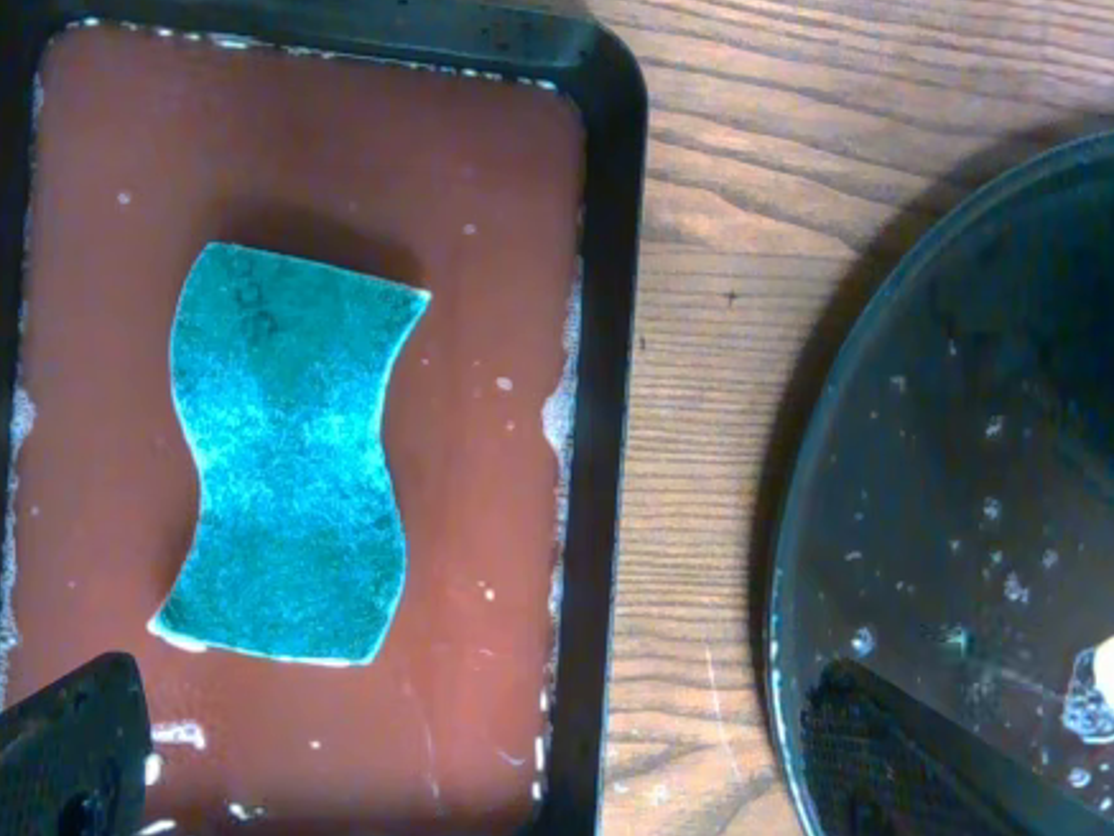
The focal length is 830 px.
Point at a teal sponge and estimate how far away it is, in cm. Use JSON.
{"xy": [289, 452], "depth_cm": 24.1}
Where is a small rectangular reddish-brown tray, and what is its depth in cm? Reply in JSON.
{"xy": [90, 179], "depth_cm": 24.8}
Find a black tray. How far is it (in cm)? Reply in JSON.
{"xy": [931, 460], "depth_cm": 30.9}
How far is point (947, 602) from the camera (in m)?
0.313
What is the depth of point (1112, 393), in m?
0.327
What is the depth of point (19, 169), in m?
0.240
